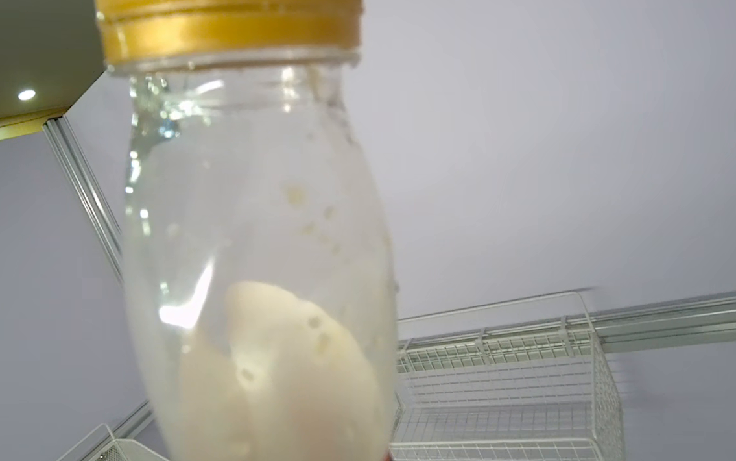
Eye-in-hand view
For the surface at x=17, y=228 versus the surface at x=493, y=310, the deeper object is the surface at x=17, y=228.
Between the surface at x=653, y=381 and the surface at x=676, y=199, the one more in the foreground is the surface at x=676, y=199.
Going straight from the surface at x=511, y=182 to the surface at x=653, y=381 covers 24.7 centimetres.
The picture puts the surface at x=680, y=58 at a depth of 41.1 centimetres.
